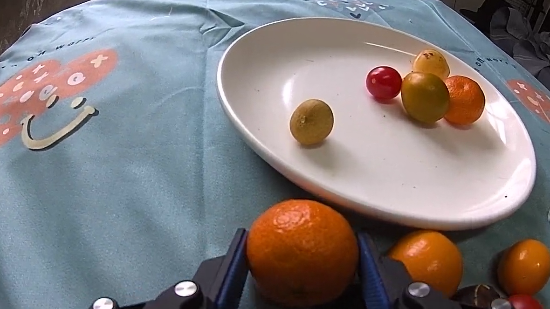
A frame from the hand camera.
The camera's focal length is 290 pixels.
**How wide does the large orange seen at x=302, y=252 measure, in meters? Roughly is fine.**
0.04 m.

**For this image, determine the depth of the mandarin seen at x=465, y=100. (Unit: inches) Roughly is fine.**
8 in.

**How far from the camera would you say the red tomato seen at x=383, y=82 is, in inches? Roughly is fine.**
8 in.

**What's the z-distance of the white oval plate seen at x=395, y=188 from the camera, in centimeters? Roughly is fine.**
17 cm.

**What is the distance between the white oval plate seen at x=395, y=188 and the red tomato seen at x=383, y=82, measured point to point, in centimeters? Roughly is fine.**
9 cm.

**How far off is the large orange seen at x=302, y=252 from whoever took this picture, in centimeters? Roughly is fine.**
10 cm.

